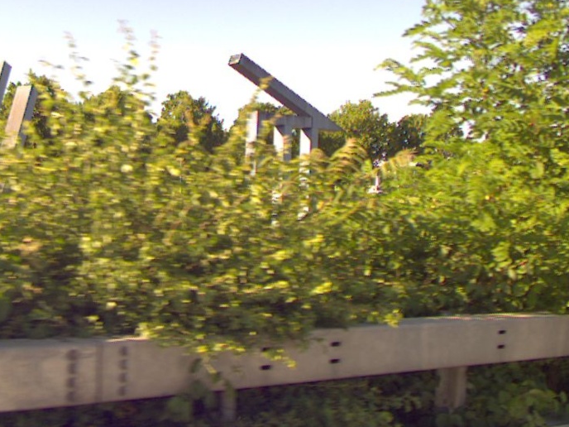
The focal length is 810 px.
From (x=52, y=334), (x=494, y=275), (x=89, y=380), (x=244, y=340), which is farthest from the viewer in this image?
(x=494, y=275)

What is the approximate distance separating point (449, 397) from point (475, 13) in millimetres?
1947

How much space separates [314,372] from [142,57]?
1241mm

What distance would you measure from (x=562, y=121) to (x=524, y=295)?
790 millimetres

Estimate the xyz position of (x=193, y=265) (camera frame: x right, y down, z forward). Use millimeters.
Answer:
(-318, 172, 2833)

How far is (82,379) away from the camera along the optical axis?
2335mm

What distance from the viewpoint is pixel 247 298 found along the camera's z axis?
2.64 m

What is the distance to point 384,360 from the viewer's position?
3.31 meters

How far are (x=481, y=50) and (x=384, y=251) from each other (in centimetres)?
113

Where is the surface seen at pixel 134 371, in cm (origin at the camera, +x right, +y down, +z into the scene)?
(-46, 47, 247)

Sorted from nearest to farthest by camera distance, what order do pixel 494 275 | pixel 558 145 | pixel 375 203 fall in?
pixel 375 203
pixel 494 275
pixel 558 145

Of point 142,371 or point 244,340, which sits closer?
point 142,371

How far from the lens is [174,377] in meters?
2.56

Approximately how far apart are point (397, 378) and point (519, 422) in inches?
19.5

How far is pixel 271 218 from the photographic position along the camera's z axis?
10.3 feet

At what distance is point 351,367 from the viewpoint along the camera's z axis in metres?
3.16

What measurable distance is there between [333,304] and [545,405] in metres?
1.60

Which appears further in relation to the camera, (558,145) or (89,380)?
(558,145)

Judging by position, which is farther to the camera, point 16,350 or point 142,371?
point 142,371

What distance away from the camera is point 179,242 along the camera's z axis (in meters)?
2.69

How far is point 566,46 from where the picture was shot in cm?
486

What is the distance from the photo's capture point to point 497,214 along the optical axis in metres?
4.33

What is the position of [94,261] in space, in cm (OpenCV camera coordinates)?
(-58, 14, 245)
